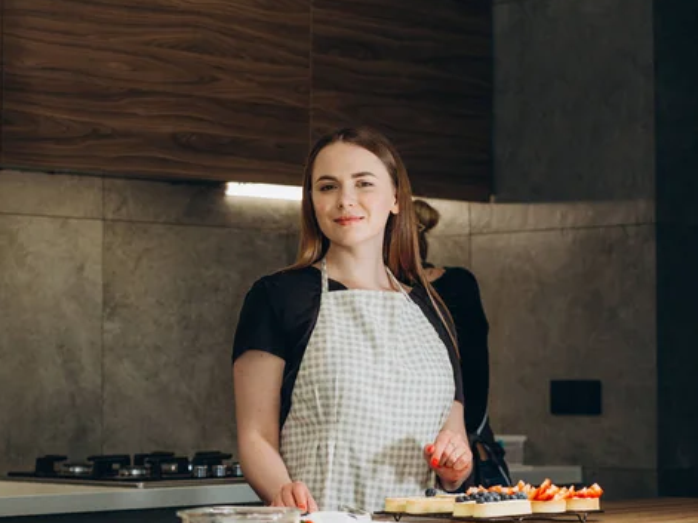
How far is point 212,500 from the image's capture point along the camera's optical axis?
3.54 m

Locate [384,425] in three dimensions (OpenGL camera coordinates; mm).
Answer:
(54, -252, -2453)

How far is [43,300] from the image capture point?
3.95 metres

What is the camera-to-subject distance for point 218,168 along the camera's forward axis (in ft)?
12.8

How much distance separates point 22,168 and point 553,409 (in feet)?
5.36

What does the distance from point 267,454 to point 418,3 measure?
2.31 meters

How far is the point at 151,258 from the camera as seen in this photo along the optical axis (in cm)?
416

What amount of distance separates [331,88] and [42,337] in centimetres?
98

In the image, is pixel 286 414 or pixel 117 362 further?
pixel 117 362

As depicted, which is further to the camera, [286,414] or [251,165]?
[251,165]

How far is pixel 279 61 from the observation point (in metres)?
4.06

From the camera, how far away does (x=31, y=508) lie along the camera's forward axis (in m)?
3.25

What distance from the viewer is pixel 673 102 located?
14.2 ft

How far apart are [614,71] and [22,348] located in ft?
5.71

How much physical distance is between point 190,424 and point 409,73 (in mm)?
1125

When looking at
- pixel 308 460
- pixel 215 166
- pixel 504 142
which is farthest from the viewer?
pixel 504 142

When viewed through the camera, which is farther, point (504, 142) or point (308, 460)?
point (504, 142)

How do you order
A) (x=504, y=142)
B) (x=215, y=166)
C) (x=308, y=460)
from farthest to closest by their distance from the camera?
(x=504, y=142) → (x=215, y=166) → (x=308, y=460)

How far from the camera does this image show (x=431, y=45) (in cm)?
446

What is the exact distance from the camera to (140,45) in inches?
149

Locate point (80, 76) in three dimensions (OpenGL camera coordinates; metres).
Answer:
(-0.61, 0.42, -3.66)

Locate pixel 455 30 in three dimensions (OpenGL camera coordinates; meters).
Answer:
(0.30, 0.65, -4.53)

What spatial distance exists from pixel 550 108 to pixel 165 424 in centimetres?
139
